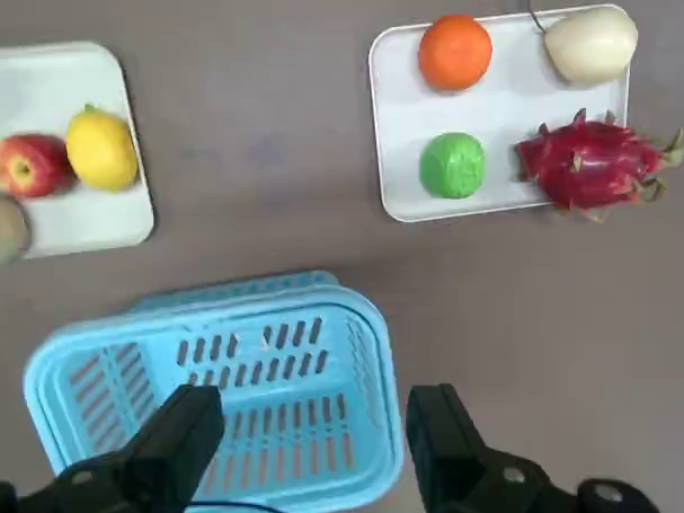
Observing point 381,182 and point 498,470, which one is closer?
point 498,470

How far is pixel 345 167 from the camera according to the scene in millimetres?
517

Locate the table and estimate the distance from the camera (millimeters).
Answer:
(265, 223), 529 millimeters

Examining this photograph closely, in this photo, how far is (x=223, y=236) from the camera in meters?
0.53

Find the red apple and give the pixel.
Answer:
(33, 166)

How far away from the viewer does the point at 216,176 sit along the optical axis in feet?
1.67

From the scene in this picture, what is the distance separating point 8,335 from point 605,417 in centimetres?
83.1

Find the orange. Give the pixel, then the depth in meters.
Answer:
(455, 52), 0.425 meters

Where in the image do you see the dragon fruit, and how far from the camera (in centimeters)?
(591, 166), 45.1 centimeters

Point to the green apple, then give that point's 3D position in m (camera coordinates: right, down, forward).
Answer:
(452, 166), at (0.117, -0.095, 0.460)

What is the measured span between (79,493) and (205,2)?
1.632ft

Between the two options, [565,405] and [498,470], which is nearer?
[498,470]

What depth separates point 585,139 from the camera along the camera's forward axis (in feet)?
1.48

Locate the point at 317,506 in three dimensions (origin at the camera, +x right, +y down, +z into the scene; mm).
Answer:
(-25, 250, 432)

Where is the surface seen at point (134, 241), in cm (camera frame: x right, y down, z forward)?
(-24.7, -1.8, 52.0)

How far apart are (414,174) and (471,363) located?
0.28 m

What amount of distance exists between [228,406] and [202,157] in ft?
1.06

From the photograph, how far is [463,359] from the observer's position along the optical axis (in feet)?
1.97

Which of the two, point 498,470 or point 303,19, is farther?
point 303,19

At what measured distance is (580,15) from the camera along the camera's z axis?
1.475ft

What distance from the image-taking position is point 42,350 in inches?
14.53

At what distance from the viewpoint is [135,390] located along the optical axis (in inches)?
20.45

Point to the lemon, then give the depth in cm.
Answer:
[101,150], 44.0 cm
